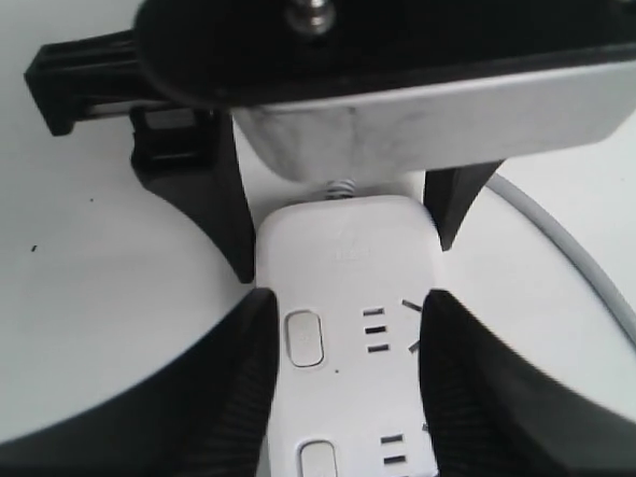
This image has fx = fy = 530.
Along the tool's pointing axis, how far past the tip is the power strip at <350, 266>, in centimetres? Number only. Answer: 7.4
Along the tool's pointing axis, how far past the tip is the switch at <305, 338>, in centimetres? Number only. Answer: 5.8
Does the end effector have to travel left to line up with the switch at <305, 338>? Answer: Yes.
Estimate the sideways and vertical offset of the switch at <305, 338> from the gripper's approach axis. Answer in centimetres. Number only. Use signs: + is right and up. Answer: [-1.4, -3.5]
